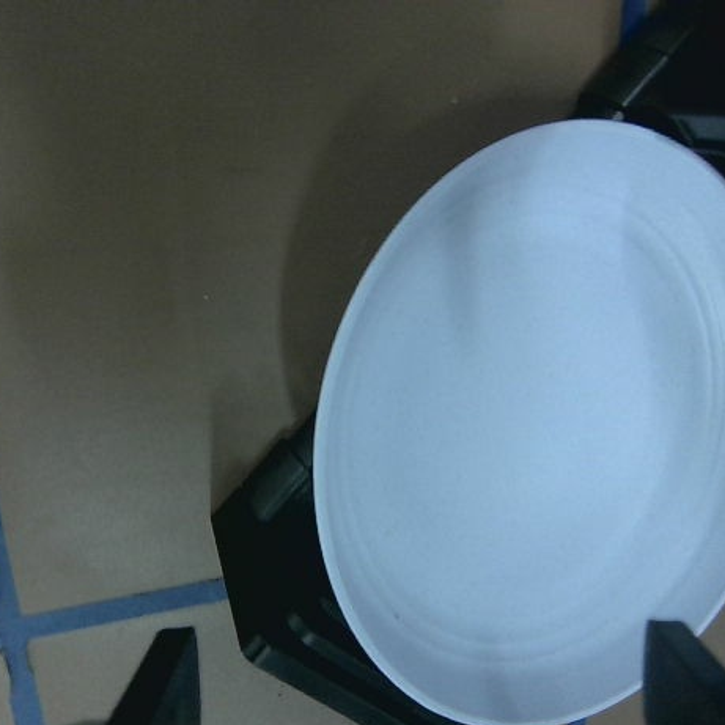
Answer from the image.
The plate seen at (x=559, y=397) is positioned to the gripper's right.
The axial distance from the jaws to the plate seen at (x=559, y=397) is 0.13 metres.
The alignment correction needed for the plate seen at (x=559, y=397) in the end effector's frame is 0.06 metres to the right and 0.04 metres up.
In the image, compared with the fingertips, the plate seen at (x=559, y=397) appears higher.
